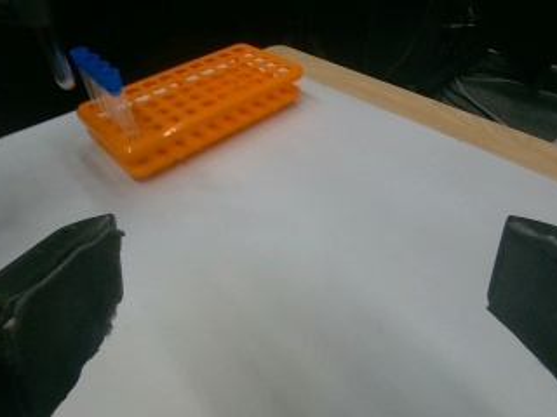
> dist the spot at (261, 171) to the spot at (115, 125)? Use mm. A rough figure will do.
152 mm
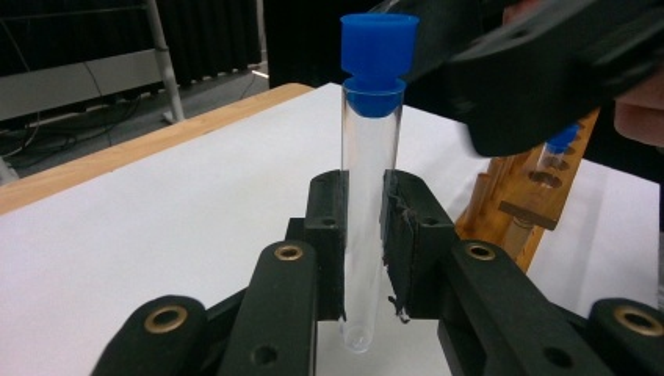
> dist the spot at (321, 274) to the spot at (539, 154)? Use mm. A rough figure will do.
259 mm
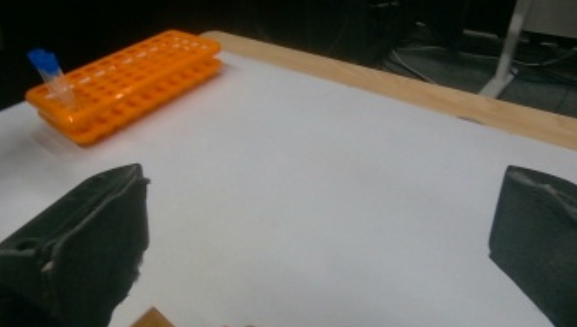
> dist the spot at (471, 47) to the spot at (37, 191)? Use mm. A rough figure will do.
2080 mm
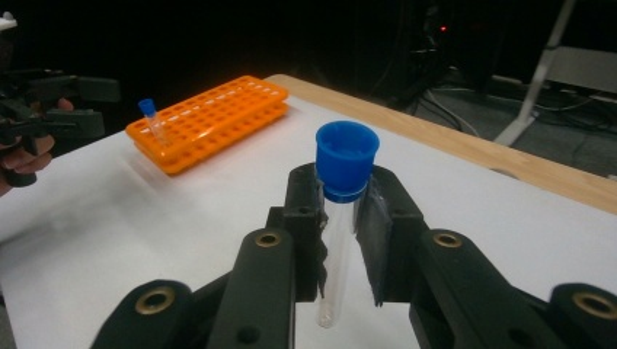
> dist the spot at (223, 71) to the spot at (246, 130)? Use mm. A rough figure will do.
972 mm
